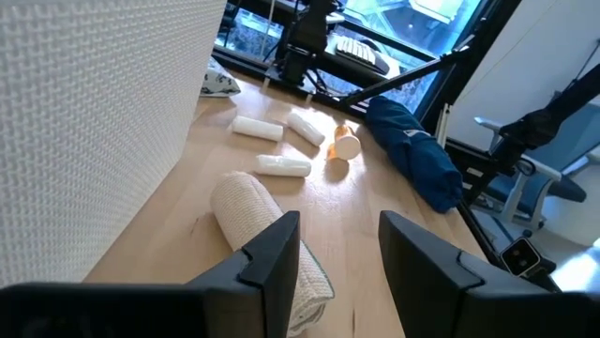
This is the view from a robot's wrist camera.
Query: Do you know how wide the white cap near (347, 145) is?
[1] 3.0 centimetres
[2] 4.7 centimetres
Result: 2
